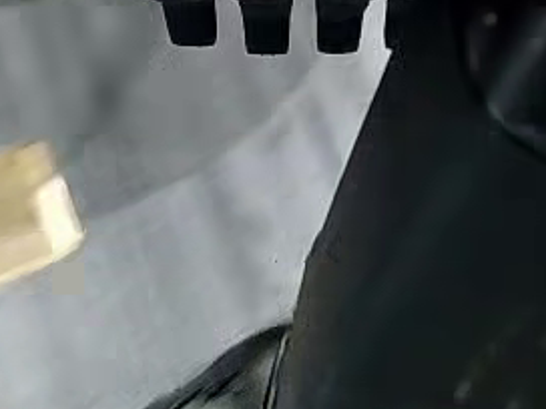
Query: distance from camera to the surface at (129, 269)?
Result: 59.5 cm
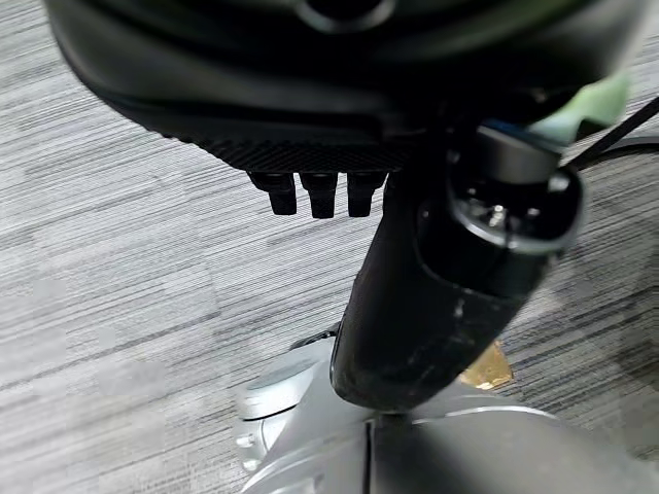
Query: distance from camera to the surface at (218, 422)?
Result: 54.6 cm
